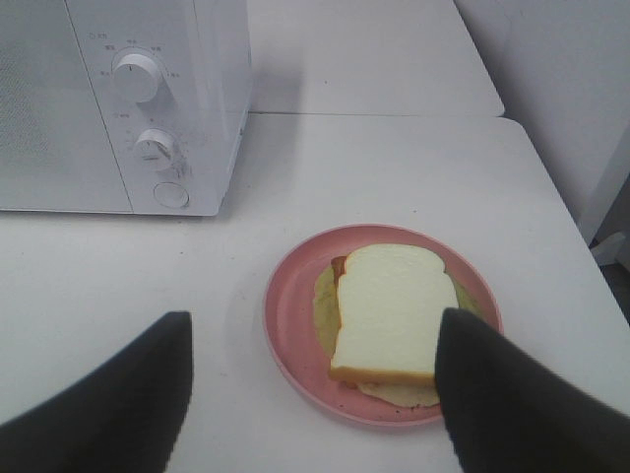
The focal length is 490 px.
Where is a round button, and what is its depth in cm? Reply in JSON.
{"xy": [171, 194], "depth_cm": 51.9}
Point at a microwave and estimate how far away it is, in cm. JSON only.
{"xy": [125, 94], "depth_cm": 42.2}
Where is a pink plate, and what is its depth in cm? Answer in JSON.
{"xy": [302, 362], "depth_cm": 42.5}
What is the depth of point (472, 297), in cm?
45.8
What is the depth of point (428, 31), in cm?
95.1
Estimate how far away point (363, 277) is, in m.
0.433
